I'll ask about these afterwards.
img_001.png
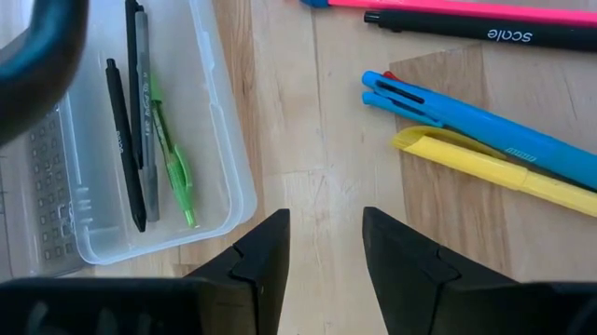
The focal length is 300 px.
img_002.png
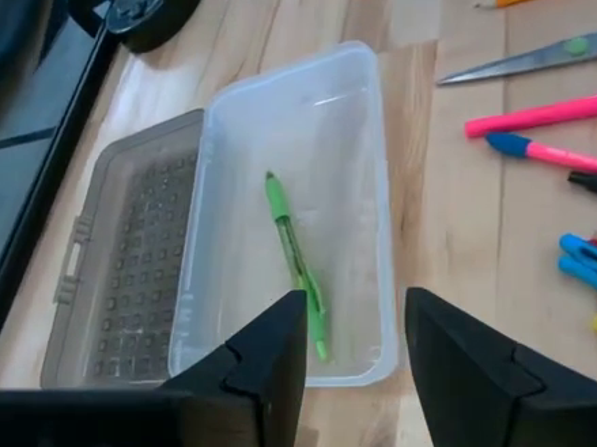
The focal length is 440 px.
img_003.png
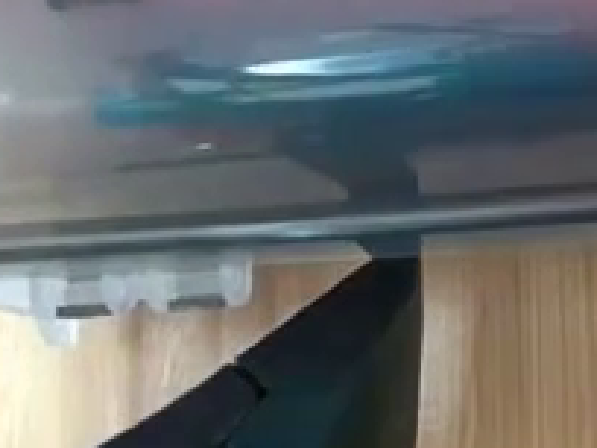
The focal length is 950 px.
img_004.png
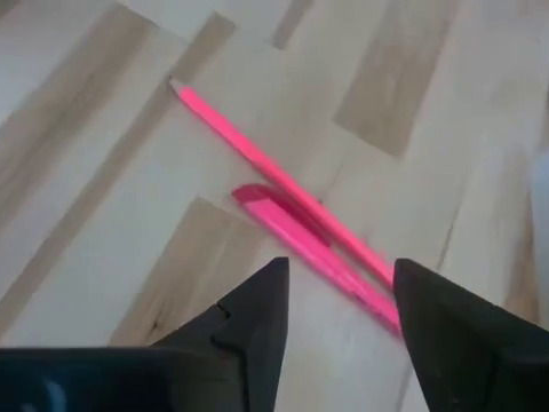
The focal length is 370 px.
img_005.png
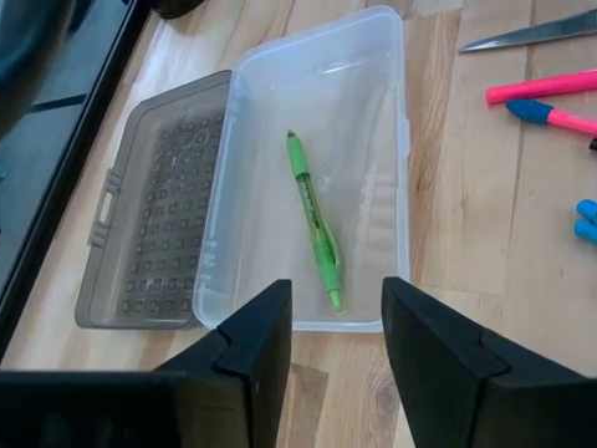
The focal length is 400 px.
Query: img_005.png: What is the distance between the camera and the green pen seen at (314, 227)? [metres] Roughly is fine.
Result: Approx. 0.26 meters.
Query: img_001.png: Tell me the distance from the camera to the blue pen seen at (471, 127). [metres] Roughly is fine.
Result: Approx. 0.15 meters.
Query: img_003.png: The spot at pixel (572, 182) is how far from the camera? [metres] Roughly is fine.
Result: Approx. 0.09 meters.
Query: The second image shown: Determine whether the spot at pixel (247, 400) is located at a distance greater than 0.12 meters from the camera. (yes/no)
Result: No.
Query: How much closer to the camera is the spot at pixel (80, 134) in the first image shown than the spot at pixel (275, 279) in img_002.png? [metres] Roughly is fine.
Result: 0.06 meters.
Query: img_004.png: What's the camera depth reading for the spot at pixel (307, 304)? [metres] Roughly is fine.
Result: Approx. 0.18 meters.
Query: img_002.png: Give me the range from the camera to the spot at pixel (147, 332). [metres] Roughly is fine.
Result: Approx. 0.33 meters.
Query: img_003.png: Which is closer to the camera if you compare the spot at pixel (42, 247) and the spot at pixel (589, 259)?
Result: The spot at pixel (42, 247).
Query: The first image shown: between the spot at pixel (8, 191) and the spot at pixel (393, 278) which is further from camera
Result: The spot at pixel (8, 191).
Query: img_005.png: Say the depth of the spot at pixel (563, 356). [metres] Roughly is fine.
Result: Approx. 0.18 meters.
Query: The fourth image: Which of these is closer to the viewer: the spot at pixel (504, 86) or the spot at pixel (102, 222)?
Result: The spot at pixel (102, 222).
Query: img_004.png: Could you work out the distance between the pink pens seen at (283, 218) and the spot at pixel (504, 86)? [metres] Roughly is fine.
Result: Approx. 0.19 meters.
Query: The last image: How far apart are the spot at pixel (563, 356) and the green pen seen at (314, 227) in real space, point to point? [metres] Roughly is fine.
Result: Approx. 0.15 meters.
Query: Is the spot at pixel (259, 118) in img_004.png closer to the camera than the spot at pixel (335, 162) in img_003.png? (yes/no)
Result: No.
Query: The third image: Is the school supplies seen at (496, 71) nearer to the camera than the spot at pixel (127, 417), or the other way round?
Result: The school supplies seen at (496, 71).
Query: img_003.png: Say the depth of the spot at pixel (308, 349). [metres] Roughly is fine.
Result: Approx. 0.08 meters.
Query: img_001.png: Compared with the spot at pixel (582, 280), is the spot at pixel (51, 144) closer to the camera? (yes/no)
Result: No.
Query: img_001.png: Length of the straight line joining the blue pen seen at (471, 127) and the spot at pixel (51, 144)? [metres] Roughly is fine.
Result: Approx. 0.35 meters.
